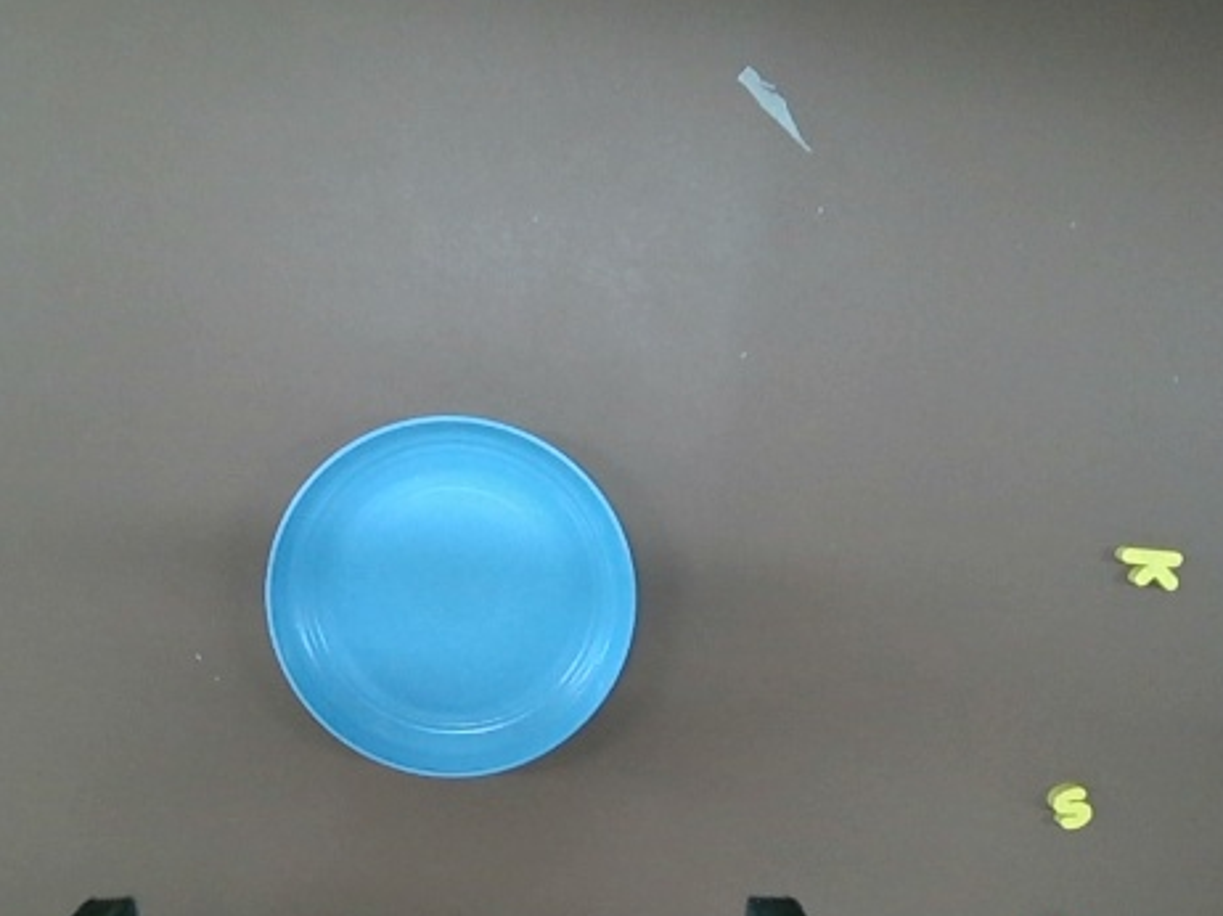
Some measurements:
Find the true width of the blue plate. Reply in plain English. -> I'd say 19.6 cm.
